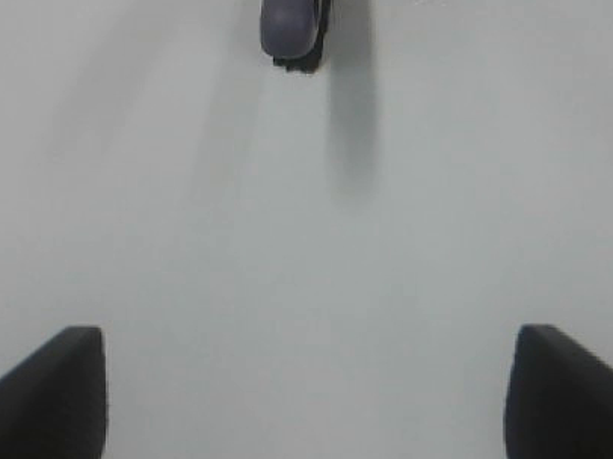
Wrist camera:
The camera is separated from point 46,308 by 40.2 cm.
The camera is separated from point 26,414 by 9.0 cm.
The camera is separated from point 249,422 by 36.8 cm.
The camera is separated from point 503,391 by 38.1 cm.
